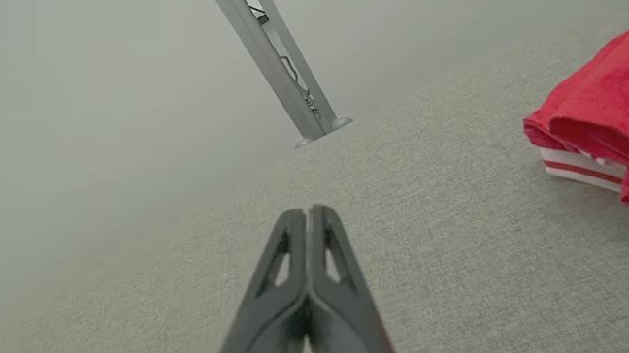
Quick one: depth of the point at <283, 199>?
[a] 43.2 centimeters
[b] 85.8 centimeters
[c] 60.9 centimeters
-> a
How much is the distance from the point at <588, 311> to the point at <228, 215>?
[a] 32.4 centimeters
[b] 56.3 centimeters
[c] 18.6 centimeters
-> a
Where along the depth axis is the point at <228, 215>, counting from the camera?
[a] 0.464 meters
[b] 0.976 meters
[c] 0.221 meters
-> a
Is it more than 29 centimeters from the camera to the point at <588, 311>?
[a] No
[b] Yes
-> a
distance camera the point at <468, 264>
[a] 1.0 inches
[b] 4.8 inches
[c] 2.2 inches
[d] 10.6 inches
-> d
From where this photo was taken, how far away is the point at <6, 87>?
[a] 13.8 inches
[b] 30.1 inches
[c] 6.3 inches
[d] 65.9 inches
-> b
